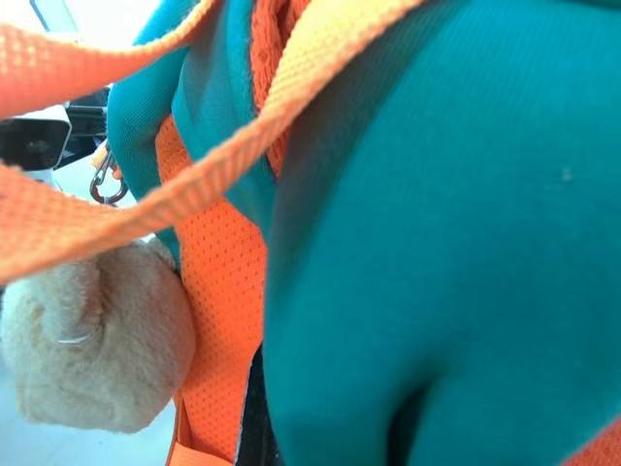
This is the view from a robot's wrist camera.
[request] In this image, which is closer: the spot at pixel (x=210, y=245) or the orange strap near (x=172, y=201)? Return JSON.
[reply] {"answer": "orange strap near (x=172, y=201)"}
